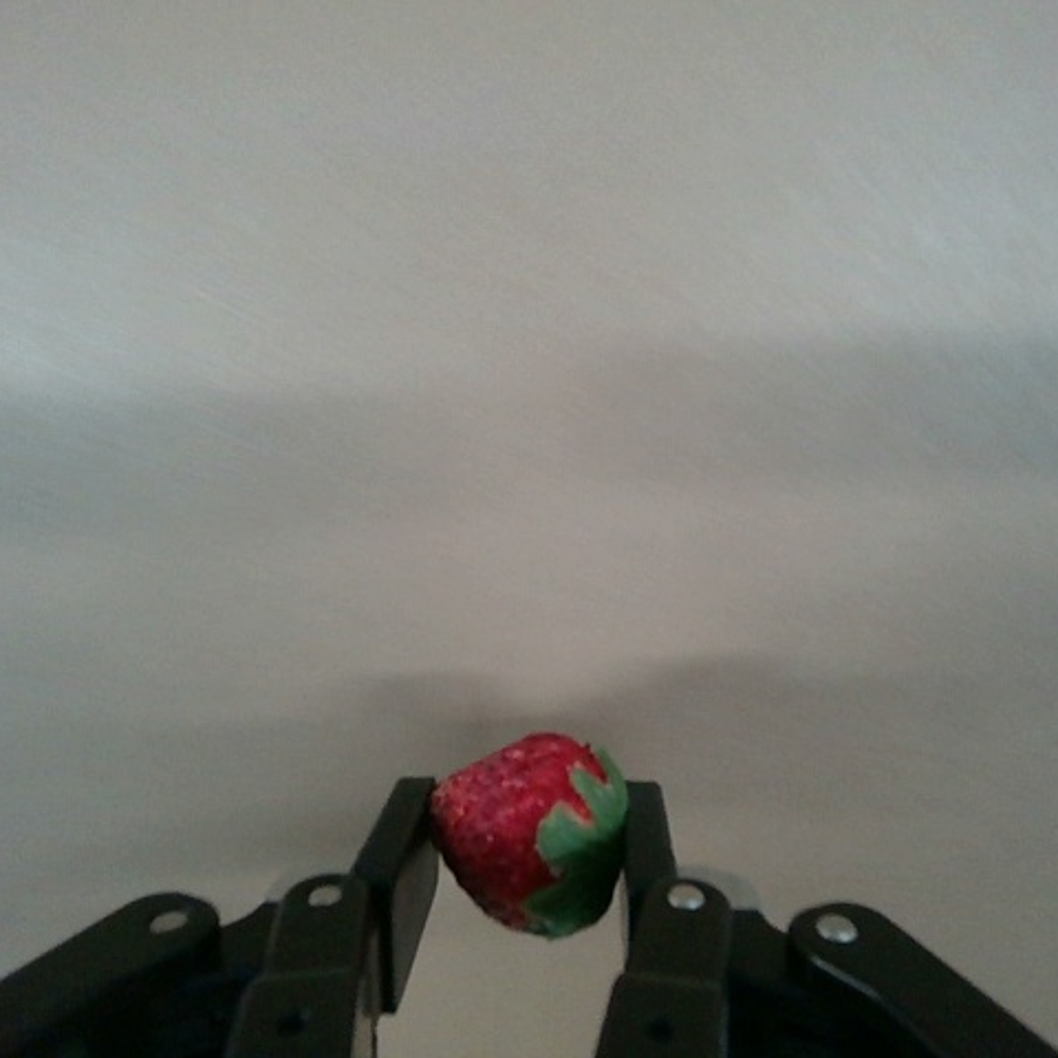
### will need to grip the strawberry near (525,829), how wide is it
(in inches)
1.2

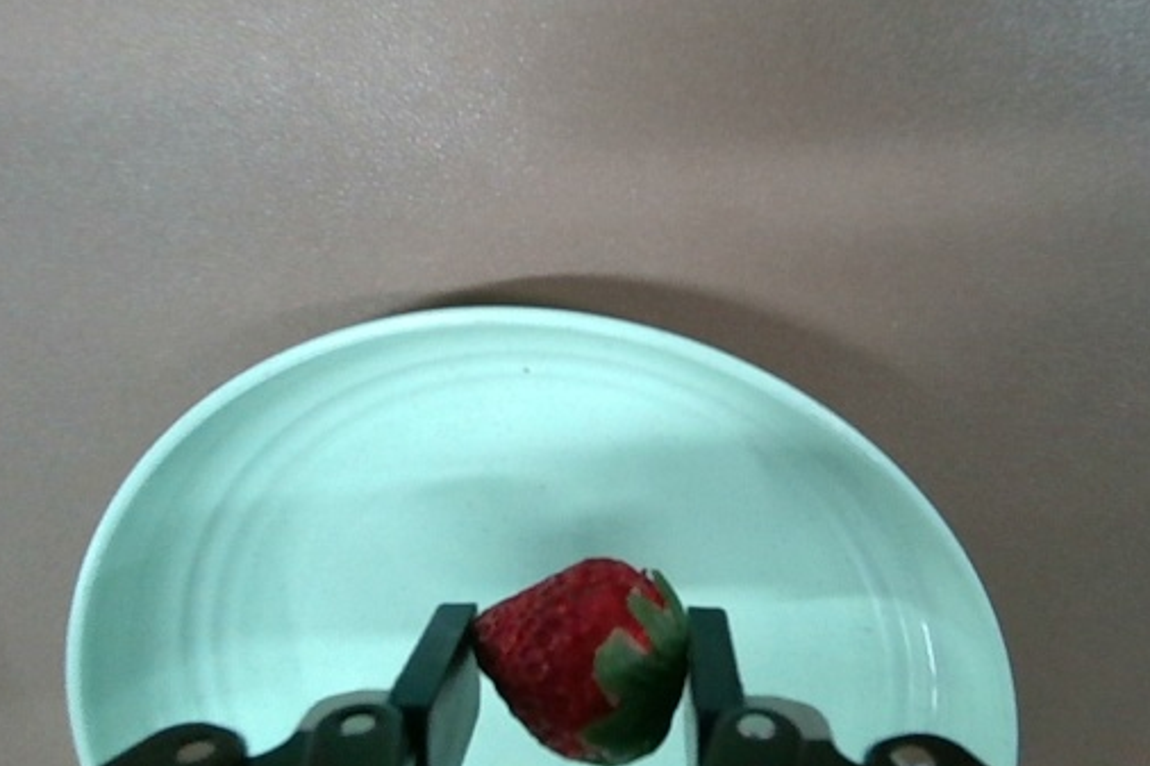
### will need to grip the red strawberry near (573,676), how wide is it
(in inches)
1.2

